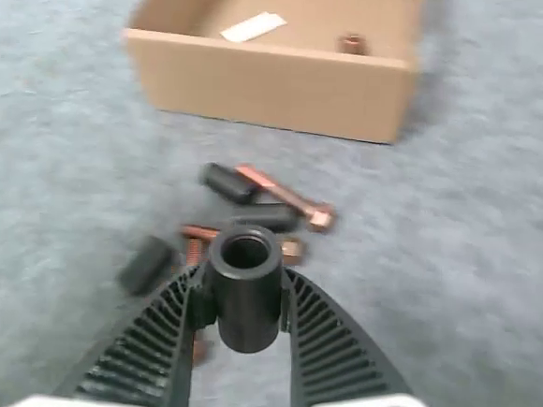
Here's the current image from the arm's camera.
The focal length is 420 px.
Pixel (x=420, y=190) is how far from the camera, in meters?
0.28 meters

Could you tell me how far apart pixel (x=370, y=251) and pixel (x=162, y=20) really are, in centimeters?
24 centimeters

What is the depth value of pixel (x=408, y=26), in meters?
0.36 meters

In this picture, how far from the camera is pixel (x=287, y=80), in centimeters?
26 centimeters

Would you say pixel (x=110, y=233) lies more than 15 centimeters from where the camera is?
yes

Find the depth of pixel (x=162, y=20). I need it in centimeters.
33 centimeters

